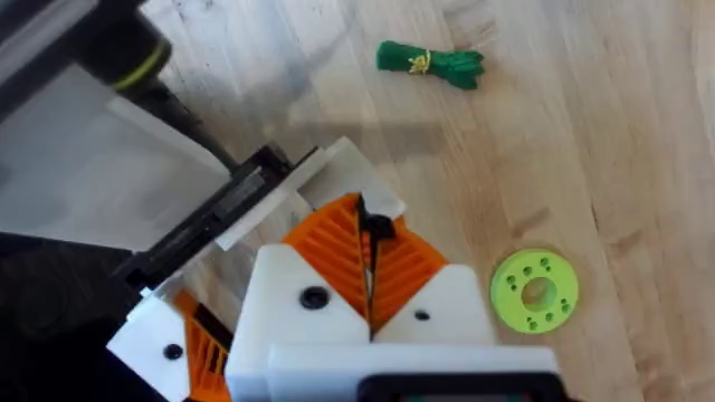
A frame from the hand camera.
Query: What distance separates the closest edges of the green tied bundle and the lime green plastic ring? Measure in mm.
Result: Approx. 167 mm.
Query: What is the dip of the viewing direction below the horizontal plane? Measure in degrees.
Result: Approx. 79 deg.
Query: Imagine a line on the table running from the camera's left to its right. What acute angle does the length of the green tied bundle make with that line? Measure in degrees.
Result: Approx. 4 deg.
